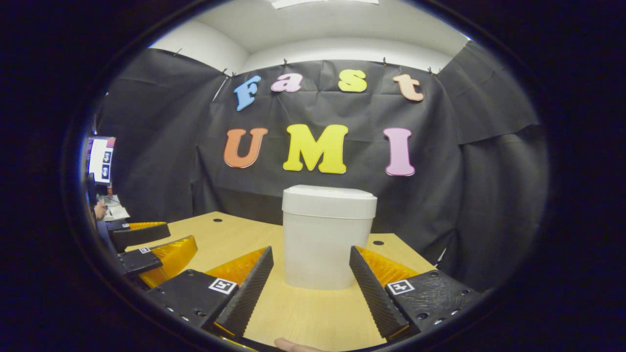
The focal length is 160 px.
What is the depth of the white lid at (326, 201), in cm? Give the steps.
Physical size: about 18.3 cm
Opposite edges: (282, 198), (375, 205)
Apparent size = sqrt((375 - 282)^2 + (205 - 198)^2) = 93 px
Depth = focal length * physical size / apparent size = 160 * 18.3 / 93 = 31.5 cm
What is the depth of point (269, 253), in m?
0.137
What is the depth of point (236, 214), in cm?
90.4
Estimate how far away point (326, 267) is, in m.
0.297
